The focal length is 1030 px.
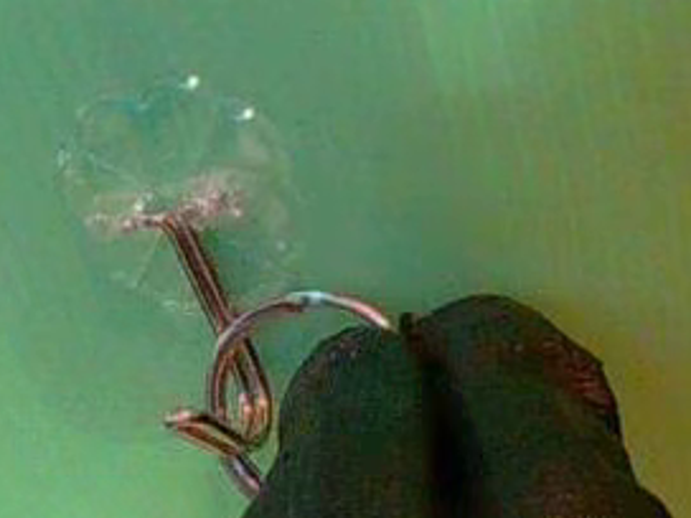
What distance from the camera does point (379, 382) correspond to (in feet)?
0.275

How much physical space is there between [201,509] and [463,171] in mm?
52

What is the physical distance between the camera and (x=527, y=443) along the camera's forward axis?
0.071 m

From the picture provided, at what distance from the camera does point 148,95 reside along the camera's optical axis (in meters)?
0.097

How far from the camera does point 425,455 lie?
7.3cm

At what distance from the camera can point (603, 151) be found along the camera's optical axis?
0.091m

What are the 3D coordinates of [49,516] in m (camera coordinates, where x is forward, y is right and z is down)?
(0.125, -0.036, 0.031)

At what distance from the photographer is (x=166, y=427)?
0.114 metres

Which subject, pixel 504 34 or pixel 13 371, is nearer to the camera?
pixel 504 34

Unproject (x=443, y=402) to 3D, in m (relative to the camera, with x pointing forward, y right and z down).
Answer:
(0.084, 0.008, 0.012)

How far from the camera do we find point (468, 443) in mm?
75

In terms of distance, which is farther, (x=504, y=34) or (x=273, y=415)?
(x=273, y=415)

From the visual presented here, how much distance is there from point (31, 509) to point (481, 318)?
2.53 inches

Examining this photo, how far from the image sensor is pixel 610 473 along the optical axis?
0.070m

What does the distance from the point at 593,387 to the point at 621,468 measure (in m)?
0.015

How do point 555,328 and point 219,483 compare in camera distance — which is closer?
point 555,328
